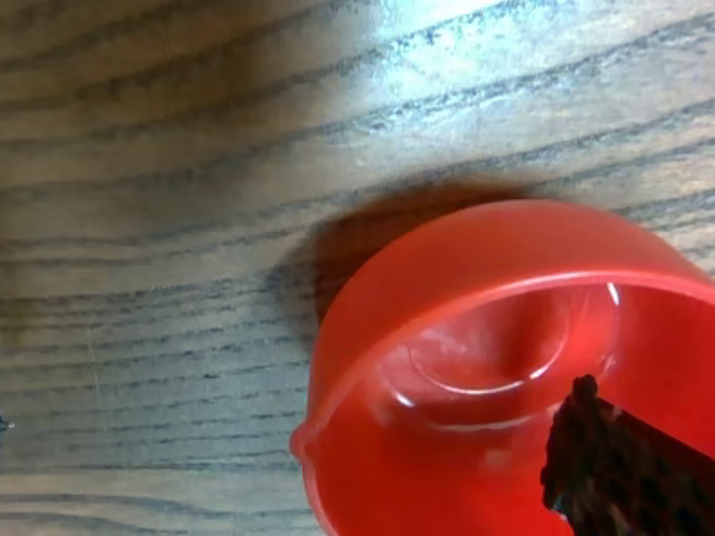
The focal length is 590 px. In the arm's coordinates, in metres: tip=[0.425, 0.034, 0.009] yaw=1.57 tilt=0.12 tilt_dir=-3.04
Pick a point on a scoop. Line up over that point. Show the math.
Scoop: at (552, 364)
Going straight down, the gripper lands at: (278, 364)
Error right in the picture ≈ 0.050 m
Error up in the picture ≈ 0.003 m
Picture right, in the arm's axes = (cos(yaw), sin(yaw)) = (cos(1.57), sin(1.57)) = (0.001, 1.000)
Picture up, in the arm's axes = (-sin(yaw), cos(yaw)) = (-1.000, 0.001)
Move = error right × picture right + error up × picture up = 0.050 × (0.001, 1.000) + 0.003 × (-1.000, 0.001) = (-0.003, 0.050) m
Target = tip + move = (0.425, 0.034) + (-0.003, 0.050) = (0.422, 0.084) m
Length of the move = √((-0.003)² + 0.050²) = 0.050 m
Lined up to begin with (within 0.02 m)? 0.050 ≥ 0.02, so no
